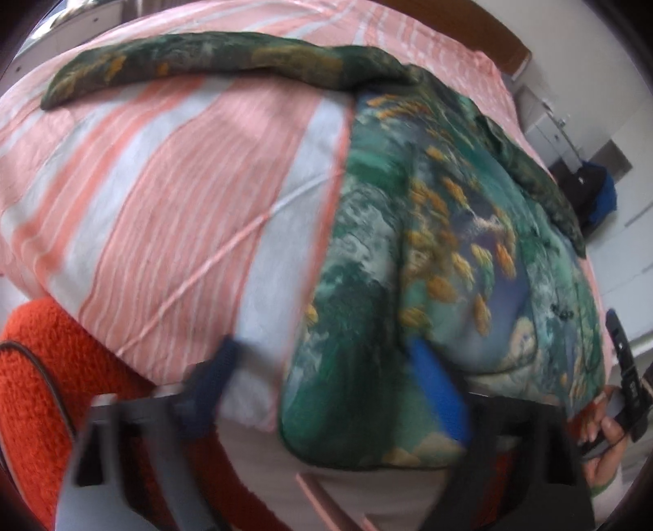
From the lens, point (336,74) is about 21 cm away.
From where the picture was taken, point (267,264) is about 13 cm away.
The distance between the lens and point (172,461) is 4 cm.
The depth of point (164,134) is 14 cm.
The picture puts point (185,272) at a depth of 11 cm.
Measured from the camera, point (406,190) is 14 cm away.
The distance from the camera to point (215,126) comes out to 15 cm.
